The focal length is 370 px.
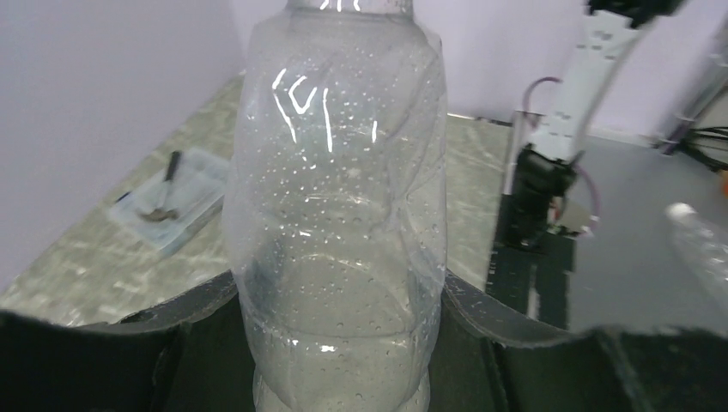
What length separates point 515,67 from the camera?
0.778m

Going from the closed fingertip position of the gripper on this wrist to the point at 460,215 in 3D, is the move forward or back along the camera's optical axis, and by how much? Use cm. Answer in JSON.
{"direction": "forward", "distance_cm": 50.5}

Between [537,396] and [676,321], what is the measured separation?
0.646m

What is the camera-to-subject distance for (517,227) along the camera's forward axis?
61.7cm

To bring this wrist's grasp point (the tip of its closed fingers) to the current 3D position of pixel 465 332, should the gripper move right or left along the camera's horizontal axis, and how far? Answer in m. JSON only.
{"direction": "right", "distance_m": 0.027}

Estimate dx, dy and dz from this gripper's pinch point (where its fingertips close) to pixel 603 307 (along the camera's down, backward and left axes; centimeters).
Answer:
(12.7, -38.6, -35.6)

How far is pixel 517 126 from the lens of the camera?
0.816 m

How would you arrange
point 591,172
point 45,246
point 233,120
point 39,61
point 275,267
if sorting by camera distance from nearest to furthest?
point 275,267
point 39,61
point 45,246
point 591,172
point 233,120

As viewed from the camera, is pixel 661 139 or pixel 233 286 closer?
pixel 233 286

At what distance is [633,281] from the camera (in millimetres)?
562

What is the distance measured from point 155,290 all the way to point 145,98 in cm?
40.5

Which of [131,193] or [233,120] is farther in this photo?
[233,120]

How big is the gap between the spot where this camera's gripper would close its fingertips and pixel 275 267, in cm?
6.8

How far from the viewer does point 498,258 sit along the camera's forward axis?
59.2 centimetres

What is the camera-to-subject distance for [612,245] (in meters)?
0.605

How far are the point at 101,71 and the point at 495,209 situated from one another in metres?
0.737

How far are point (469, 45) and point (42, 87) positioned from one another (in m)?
0.763

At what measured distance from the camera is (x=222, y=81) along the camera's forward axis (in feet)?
3.075

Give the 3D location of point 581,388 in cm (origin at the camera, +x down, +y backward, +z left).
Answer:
(2.1, -4.2, -2.5)

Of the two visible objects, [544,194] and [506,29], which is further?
[506,29]

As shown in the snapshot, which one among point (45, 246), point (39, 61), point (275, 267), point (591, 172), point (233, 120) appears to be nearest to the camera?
point (275, 267)

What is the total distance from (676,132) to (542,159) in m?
0.421

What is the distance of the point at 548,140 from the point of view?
0.520 m

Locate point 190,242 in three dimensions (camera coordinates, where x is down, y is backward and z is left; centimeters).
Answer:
(5.8, -62.6, 29.3)

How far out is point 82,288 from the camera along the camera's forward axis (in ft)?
1.873

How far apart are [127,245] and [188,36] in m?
0.474

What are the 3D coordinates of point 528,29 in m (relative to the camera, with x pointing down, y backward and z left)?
(-0.348, -0.715, -0.322)
